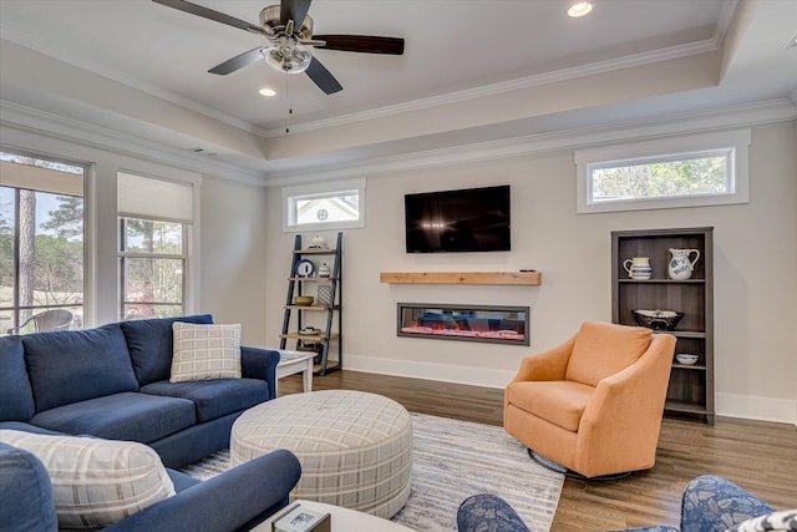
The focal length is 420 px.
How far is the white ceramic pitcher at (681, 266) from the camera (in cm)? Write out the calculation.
Opposite edges: (683, 248), (683, 280)
Physical span ≈ 28.5 cm
Apparent span = 280 - 248 = 32 px
Distance from the camera = focal length × physical span / apparent span = 420 × 28.5 / 32 = 374.1 cm
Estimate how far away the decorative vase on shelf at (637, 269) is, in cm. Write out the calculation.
Opposite edges: (623, 268), (651, 268)
Physical span ≈ 26.3 cm
Apparent span = 651 - 623 = 28 px
Distance from the camera = focal length × physical span / apparent span = 420 × 26.3 / 28 = 394.5 cm
